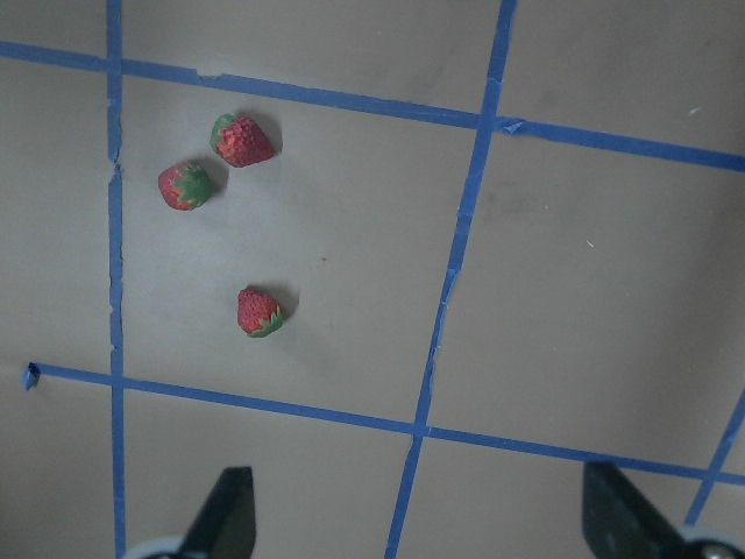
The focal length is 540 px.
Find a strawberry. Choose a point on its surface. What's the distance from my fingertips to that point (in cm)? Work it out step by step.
Where the fingertips would meet: pixel (415, 476), depth ≈ 16.0 cm
Strawberry: pixel (239, 140), depth ≈ 33.3 cm
Ahead = object depth - fingertip depth = 33.3 - 16.0 = 17.3 cm
Right of the fingertips ≈ -9.5 cm
Down from the fingertips ≈ -14.5 cm
Distance = √(ahead² + right² + down²) = √(17.3² + (-9.5)² + (-14.5)²) = 24.5 cm
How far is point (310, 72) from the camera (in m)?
0.343
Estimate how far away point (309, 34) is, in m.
0.336
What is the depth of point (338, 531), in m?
0.470
